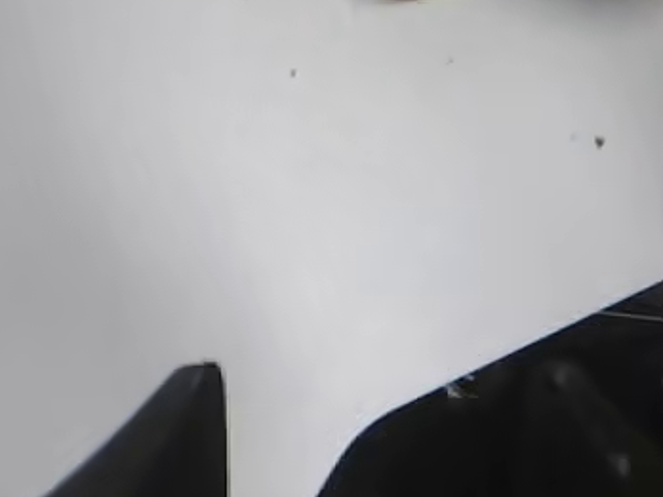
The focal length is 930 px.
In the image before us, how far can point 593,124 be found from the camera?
36.5cm

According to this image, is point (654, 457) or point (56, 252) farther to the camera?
point (56, 252)

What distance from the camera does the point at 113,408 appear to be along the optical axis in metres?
0.335

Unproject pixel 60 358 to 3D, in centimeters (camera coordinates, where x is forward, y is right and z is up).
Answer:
(33.4, -9.4, -3.8)

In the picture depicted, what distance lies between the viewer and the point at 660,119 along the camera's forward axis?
0.368m

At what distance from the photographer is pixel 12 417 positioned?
1.085 ft

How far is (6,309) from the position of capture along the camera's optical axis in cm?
33.1

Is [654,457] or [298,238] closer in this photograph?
[654,457]

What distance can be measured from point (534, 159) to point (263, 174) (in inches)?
4.14

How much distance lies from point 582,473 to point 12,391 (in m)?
0.273

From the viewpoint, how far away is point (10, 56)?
33.4 cm

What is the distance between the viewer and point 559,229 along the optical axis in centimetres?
36.1

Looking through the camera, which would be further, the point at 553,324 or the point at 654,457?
the point at 553,324

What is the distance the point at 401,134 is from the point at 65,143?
0.402 ft

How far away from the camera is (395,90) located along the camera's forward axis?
354 mm

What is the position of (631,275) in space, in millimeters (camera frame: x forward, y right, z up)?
(364, 117, -10)

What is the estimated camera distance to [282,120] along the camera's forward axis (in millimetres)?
347

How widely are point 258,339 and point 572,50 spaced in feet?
0.545

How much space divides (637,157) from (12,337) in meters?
0.243

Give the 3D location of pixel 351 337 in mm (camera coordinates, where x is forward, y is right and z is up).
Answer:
(348, 7, -33)

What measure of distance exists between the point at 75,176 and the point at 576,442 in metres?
0.269
